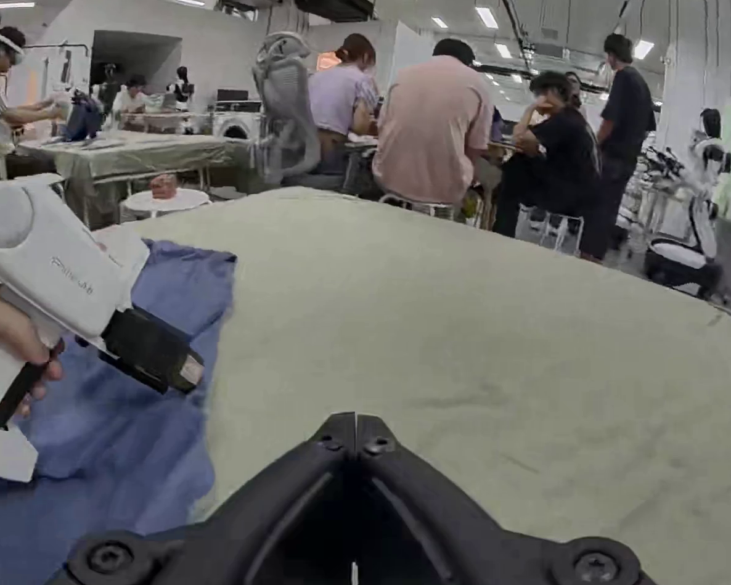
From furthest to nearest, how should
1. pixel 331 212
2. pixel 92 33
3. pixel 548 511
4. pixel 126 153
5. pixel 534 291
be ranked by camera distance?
pixel 92 33
pixel 126 153
pixel 331 212
pixel 534 291
pixel 548 511

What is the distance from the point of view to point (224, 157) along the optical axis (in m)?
1.86

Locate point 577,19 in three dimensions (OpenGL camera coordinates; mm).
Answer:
(4218, 5240, -4609)

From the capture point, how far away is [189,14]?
4.52m

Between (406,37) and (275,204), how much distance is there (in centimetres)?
639.1

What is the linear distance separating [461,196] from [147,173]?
1.49 metres

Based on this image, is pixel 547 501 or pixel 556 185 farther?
pixel 556 185

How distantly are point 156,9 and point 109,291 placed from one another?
700.9 cm

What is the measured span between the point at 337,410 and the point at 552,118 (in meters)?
1.85

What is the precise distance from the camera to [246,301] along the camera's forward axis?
48.8cm

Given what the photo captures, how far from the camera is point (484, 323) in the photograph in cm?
50.9

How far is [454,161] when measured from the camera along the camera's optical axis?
4.267 feet

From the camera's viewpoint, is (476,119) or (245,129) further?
(245,129)

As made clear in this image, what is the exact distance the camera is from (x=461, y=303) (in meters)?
0.56

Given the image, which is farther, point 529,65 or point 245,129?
point 529,65

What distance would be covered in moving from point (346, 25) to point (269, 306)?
7.30 metres

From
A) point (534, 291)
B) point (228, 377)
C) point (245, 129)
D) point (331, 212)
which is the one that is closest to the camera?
point (228, 377)

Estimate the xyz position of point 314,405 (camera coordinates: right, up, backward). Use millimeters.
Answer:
(-49, -110, -328)

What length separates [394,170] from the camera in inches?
54.13

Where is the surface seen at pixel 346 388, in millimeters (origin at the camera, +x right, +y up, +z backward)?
(-19, -100, -355)

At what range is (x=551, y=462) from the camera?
11.13 inches

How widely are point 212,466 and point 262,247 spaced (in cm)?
50.3

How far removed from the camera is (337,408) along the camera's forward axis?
32.9cm
